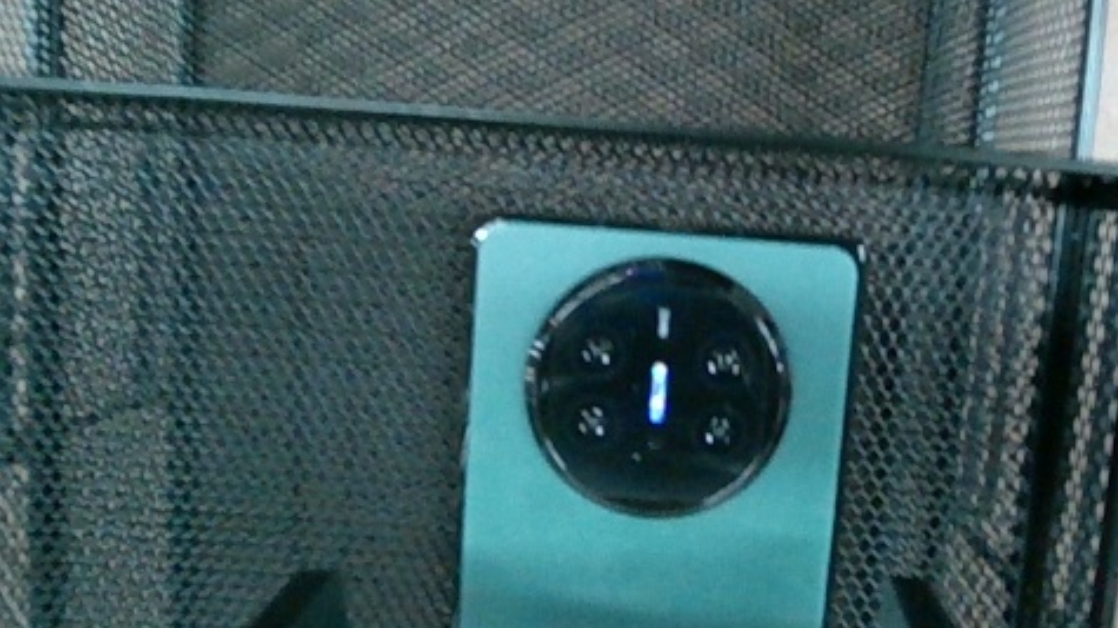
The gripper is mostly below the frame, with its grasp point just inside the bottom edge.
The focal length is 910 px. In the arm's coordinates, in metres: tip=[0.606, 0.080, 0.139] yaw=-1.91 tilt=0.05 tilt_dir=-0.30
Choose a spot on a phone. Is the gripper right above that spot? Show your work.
Phone: pixel (641, 523)
Where the gripper would land: (622, 592)
Offset right in the image ≈ 0.004 m
Offset up in the image ≈ 0.013 m
Image right, in the arm's axes = (cos(yaw), sin(yaw)) = (cos(-1.91), sin(-1.91)) = (-0.333, -0.943)
Image up, in the arm's axes = (-sin(yaw), cos(yaw)) = (0.943, -0.333)
Move = offset right · image right + offset up · image up = 0.004 · (-0.333, -0.943) + 0.013 · (0.943, -0.333) = (0.011, -0.008) m
Goal = tip + move = (0.606, 0.080) + (0.011, -0.008) = (0.617, 0.072) m
Distance to move = √(0.011² + (-0.008)²) = 0.014 m
Lined up (within 0.02 m)? 0.014 < 0.02, so yes
